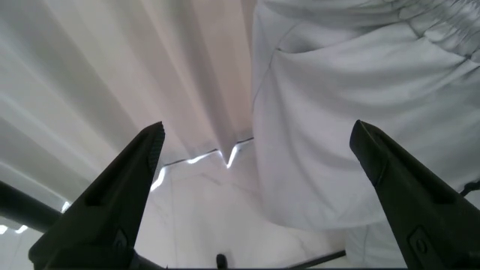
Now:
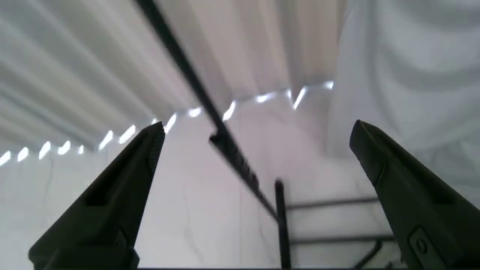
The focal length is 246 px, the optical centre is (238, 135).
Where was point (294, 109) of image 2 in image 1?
[228, 169]
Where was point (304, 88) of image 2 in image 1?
[236, 146]
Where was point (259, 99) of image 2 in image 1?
[190, 162]
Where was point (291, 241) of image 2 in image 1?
out of view
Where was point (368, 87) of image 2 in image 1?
[290, 165]
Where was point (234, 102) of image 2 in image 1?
[163, 169]
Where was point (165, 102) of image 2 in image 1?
[79, 178]
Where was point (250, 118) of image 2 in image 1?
[183, 185]
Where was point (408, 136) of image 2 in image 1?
[339, 212]
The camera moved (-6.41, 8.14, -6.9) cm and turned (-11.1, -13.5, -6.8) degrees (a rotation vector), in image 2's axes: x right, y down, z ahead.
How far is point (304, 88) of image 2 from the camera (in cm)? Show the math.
In image 1: (236, 146)
Lens distortion: small
With the camera's turn undone = (236, 146) rotated by (11.1, 13.5, 6.8) degrees = (297, 101)
Disparity in y = 101 - 88 = 13 px
Pixels from centre = 101 - 135 = -34 px
Depth = (focal length · move down - pixels from centre · move ahead) / disparity = (246 · 8.14 - (-34) · (-6.9)) / 13 = (2002.44 - 234.6) / 13 = 1767.84 / 13 = 136.0 cm
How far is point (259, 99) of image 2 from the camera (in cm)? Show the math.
In image 1: (190, 162)
Lens distortion: small
With the camera's turn undone = (190, 162) rotated by (11.1, 13.5, 6.8) degrees = (249, 112)
Disparity in y = 112 - 99 = 13 px
Pixels from centre = 112 - 135 = -23 px
Depth = (focal length · move down - pixels from centre · move ahead) / disparity = (246 · 8.14 - (-23) · (-6.9)) / 13 = (2002.44 - 158.7) / 13 = 1843.74 / 13 = 141.8 cm
